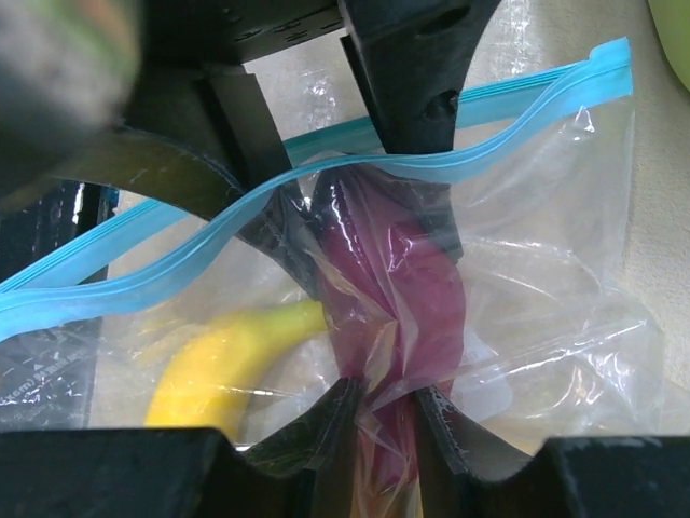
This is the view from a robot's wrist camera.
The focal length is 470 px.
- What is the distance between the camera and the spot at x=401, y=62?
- Somewhere near 7.1 centimetres.
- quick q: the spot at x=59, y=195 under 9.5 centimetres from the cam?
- No
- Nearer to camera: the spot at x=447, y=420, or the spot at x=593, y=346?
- Looks like the spot at x=447, y=420.
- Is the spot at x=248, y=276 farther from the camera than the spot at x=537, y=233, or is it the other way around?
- The spot at x=248, y=276 is further away.
